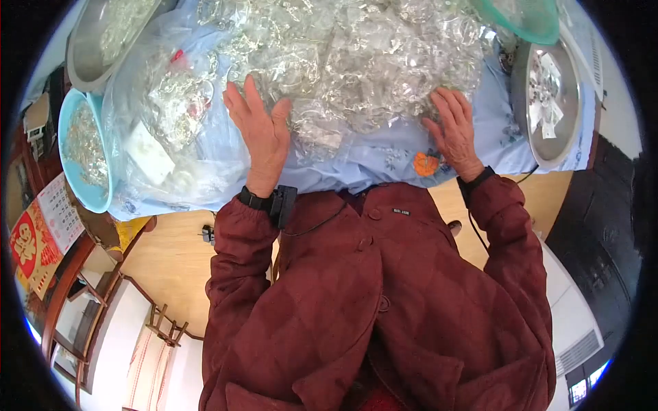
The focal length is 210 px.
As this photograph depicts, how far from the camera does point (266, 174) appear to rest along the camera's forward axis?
0.300 metres

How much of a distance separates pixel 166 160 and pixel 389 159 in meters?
0.428

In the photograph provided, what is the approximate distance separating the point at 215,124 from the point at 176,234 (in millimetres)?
1492

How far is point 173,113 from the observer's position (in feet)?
0.898

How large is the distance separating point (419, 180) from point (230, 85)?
1.282 feet

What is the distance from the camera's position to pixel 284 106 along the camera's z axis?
0.870 ft

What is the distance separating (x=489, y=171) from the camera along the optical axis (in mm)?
291

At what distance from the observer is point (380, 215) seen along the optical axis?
0.318 m

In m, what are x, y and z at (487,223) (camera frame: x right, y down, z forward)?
(0.269, 0.033, 0.279)

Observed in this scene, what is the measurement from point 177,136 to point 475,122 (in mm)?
574

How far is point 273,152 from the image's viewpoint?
0.283 metres

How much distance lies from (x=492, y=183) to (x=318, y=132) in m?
0.302

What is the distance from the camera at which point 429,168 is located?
1.211 feet

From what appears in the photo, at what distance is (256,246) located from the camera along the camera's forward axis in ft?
1.016

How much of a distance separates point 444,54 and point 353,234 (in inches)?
12.17

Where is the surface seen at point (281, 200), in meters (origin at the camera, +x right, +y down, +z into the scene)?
(-0.071, -0.006, 0.319)

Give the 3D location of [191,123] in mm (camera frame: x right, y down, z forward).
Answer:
(-239, -142, 292)

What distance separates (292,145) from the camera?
1.171 feet
